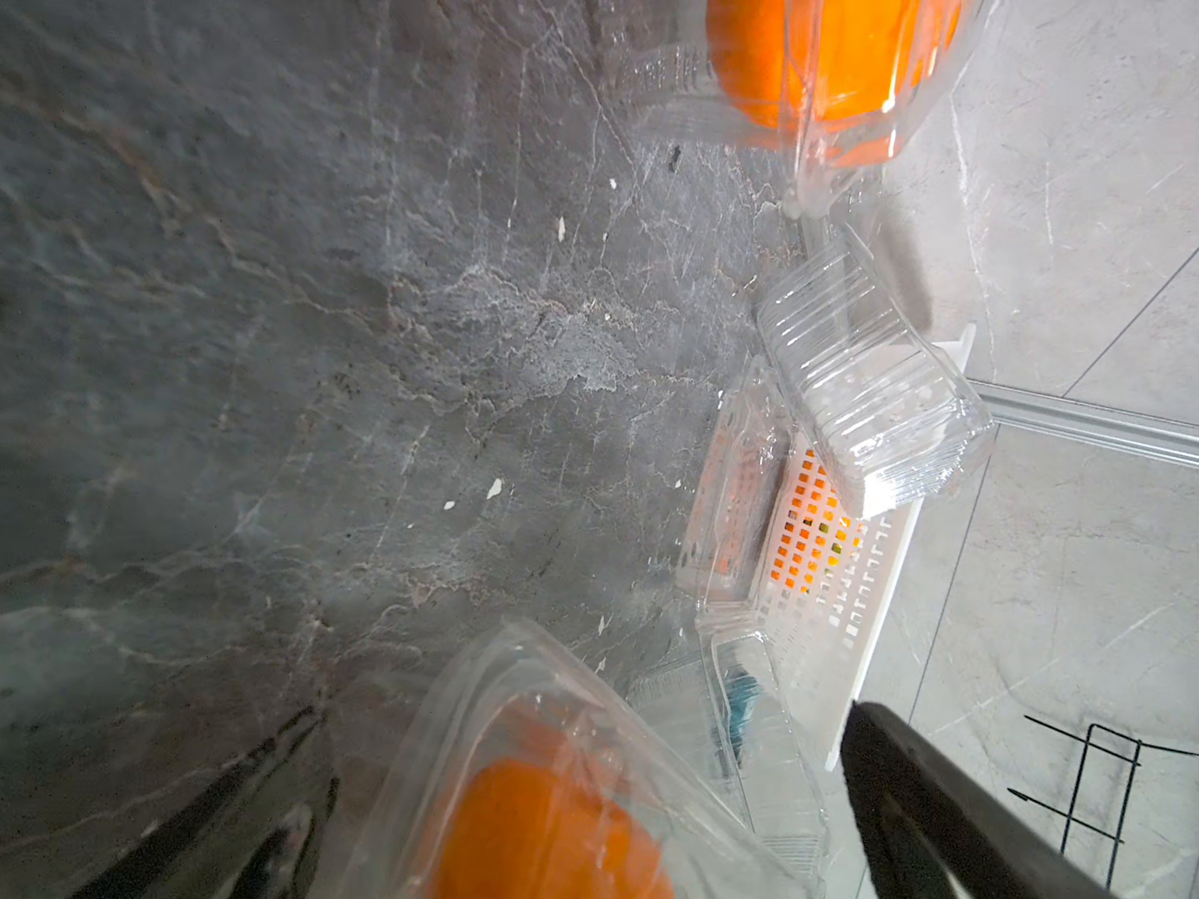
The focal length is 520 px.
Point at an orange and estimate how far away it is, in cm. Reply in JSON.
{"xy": [764, 44], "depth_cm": 12.5}
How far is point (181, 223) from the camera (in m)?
0.07
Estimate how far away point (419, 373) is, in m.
0.12
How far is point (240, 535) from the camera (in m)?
0.09
